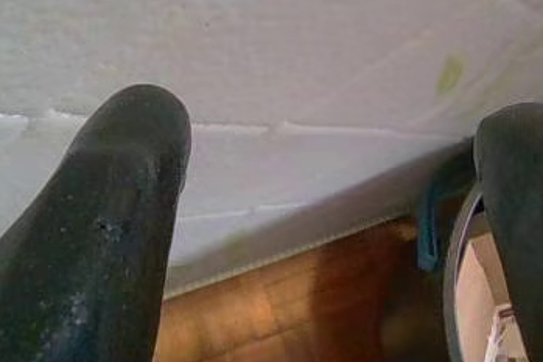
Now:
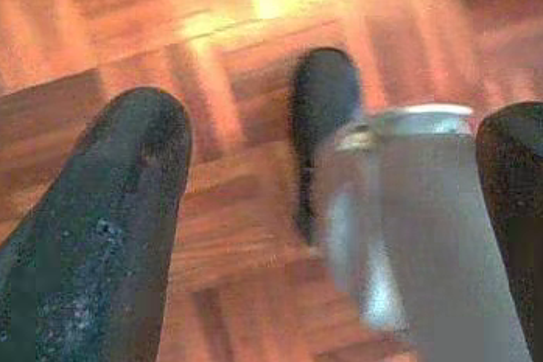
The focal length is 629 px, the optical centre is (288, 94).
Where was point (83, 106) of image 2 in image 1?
out of view
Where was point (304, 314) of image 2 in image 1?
out of view
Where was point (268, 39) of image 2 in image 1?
out of view
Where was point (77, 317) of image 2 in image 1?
on the gripper
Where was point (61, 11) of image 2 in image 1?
out of view
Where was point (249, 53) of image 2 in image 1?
out of view
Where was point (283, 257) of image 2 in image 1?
out of view
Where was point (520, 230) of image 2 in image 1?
on the gripper
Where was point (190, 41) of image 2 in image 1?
out of view
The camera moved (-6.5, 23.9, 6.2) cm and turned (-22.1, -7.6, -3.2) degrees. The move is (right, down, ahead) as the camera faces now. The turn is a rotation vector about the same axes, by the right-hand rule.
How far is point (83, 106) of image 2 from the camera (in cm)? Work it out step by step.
Match in image 1: out of view, so can't triangulate
Estimated depth ≈ 64.2 cm
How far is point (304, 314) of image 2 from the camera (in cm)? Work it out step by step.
Match in image 1: out of view, so can't triangulate
Estimated depth ≈ 64.4 cm
